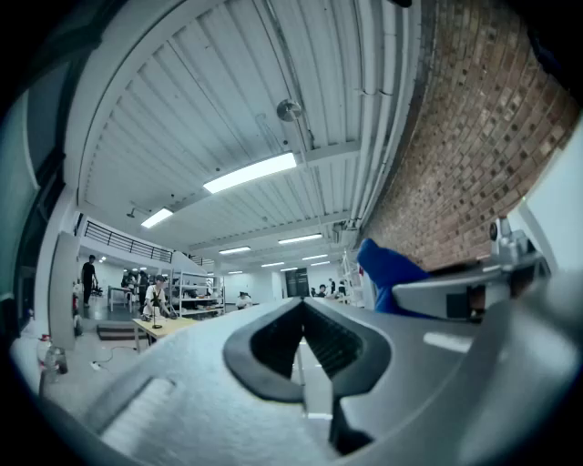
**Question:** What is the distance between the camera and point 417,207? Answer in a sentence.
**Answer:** By my estimate, point 417,207 is 1.16 metres from the camera.

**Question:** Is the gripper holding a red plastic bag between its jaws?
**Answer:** No, there is no red plastic bag between the jaws.

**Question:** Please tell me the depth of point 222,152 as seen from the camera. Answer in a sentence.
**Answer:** The picture puts point 222,152 at a depth of 1.41 metres.

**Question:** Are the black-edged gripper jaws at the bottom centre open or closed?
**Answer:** Slightly open

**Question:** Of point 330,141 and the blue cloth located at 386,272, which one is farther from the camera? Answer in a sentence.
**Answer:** Between point 330,141 and the blue cloth located at 386,272, the one that lies farther from the camera is point 330,141.

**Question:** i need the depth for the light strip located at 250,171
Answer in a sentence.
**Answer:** By my estimate, the light strip located at 250,171 is 1.35 metres from the camera.

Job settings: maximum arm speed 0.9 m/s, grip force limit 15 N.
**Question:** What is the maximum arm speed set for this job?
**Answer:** 0.9 m/s

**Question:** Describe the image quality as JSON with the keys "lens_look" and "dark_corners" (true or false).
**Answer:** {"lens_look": "fisheye", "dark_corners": true}

